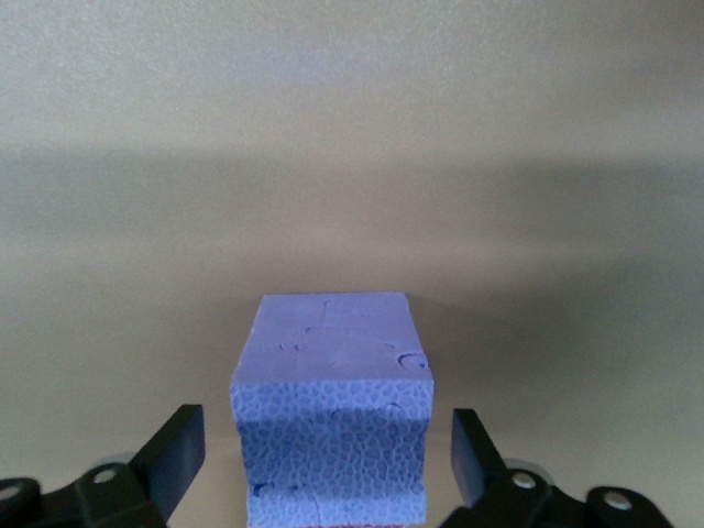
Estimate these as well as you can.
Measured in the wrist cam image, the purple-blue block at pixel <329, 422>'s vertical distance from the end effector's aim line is 0.9 inches up.
